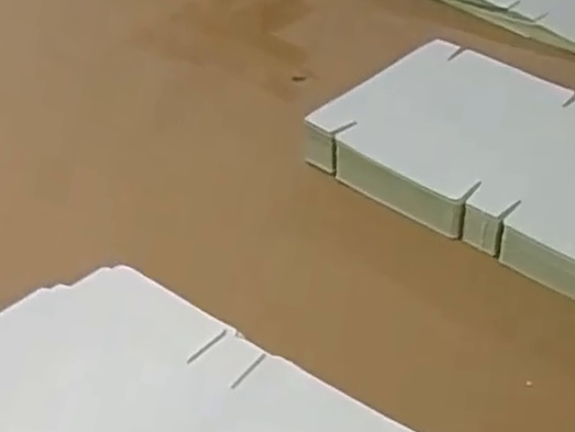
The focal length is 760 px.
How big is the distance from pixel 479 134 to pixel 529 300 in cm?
25.5

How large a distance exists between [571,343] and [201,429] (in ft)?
1.284

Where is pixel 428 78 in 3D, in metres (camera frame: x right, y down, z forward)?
(0.187, -0.179, 1.009)

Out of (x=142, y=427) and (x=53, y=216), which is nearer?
(x=142, y=427)

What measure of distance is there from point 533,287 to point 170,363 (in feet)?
1.281

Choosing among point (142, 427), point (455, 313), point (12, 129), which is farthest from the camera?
point (12, 129)

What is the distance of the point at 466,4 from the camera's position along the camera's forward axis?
127.5 cm

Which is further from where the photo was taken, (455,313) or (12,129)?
(12,129)

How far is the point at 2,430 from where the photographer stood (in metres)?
0.657

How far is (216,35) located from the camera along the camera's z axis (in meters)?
1.285

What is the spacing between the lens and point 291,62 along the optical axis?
114.5cm

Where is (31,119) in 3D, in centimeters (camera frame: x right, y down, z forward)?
(-48.3, -17.9, 162.6)

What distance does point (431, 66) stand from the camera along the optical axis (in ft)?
3.390

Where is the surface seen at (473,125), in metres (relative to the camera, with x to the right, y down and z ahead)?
(0.238, -0.116, 0.966)

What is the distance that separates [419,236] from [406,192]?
0.174 ft

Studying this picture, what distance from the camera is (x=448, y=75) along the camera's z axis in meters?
1.020

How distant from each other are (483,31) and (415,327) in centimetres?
57.8

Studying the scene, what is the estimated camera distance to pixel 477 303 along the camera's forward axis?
827 millimetres

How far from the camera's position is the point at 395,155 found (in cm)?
94.9

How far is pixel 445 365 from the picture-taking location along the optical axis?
86.3cm

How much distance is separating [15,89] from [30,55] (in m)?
0.076

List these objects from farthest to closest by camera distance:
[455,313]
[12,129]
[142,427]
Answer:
[12,129] > [455,313] > [142,427]
